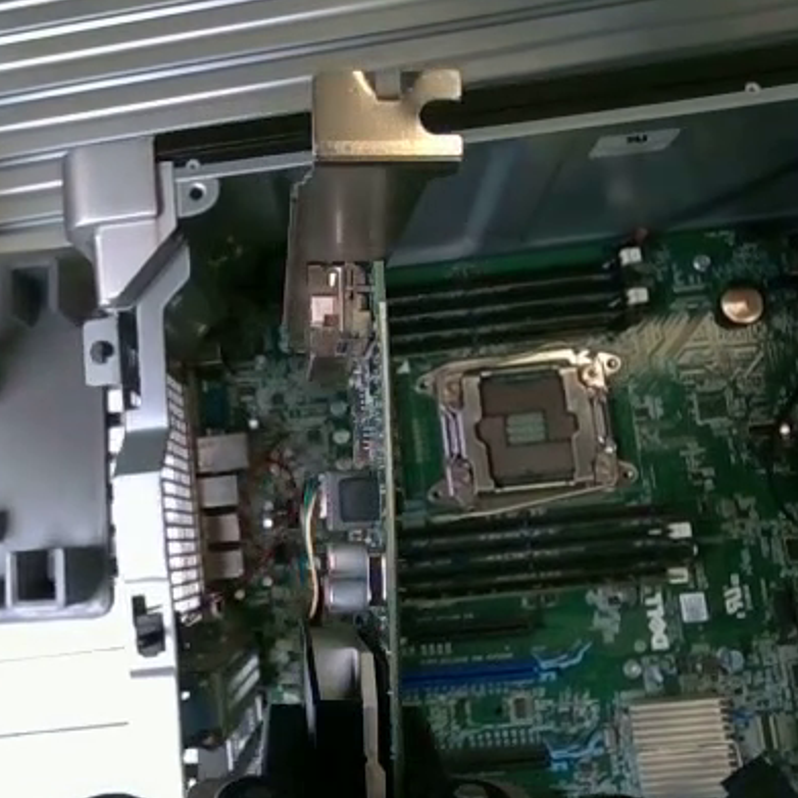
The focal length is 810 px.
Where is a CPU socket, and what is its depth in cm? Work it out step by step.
Location: (525, 417)
Edges: (443, 440), (609, 421)
Span in pixels = sqrt((609 - 443)**2 + (440 - 421)**2) = 167 px
Real span ~ 8.2 cm
Distance from the camera = focal length * real span / span in pixels = 810 * 8.2 / 167 = 39.8 cm
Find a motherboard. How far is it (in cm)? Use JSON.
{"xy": [562, 488], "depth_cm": 39.6}
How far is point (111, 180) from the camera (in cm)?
28.1
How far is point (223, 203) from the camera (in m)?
0.305
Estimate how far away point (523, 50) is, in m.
0.453
